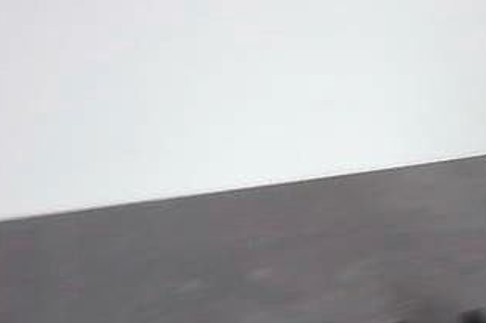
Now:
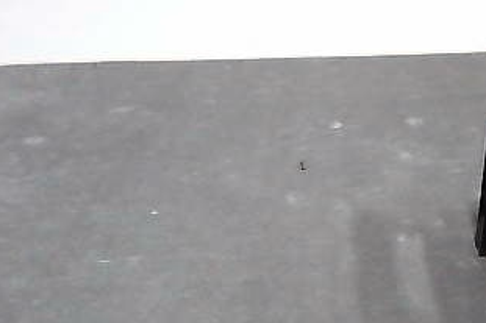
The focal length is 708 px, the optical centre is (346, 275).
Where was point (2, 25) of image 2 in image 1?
out of view
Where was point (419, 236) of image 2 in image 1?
out of view
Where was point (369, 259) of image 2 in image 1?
out of view
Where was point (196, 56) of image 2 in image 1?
[44, 210]
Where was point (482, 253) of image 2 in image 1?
out of view
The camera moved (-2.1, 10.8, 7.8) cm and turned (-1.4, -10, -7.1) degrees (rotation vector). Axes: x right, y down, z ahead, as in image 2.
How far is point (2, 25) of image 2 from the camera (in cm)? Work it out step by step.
Match in image 1: out of view, so can't triangulate
Estimated depth ≈ 72.0 cm
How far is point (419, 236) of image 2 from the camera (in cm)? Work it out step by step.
Match in image 1: out of view, so can't triangulate
Estimated depth ≈ 42.8 cm
